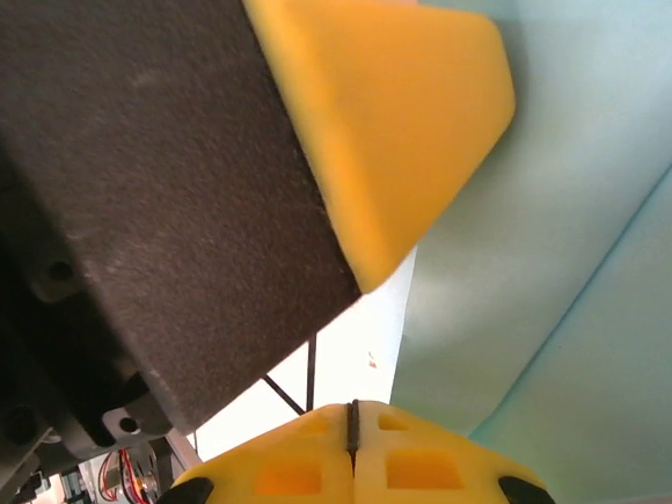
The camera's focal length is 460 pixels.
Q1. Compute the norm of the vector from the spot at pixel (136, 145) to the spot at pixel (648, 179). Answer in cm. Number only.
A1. 6.3

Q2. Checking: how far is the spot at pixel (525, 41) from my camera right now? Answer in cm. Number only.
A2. 6.9

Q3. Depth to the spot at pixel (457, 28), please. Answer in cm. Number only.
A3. 6.0

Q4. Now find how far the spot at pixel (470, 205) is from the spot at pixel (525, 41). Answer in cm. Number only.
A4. 2.8

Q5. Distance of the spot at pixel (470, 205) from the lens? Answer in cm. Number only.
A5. 8.3

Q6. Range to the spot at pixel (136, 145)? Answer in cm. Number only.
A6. 4.2

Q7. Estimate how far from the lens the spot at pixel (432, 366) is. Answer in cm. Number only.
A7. 9.8

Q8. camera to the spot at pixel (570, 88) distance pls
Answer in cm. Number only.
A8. 6.6

